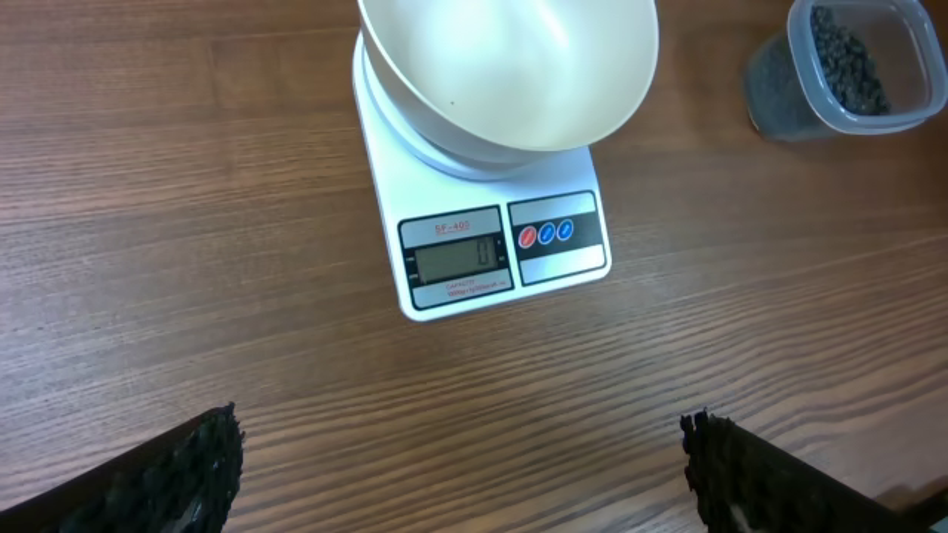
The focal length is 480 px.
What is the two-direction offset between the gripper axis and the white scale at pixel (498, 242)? Move 1.5cm to the right and 4.9cm down.
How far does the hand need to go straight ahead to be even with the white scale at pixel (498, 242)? About 21.3cm, forward only.
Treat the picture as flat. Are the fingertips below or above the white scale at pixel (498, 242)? The fingertips appear below the white scale at pixel (498, 242) in the picture.
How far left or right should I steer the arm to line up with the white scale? It comes to 1.5cm to the right.
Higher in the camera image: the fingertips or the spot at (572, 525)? The fingertips are higher in the camera image.
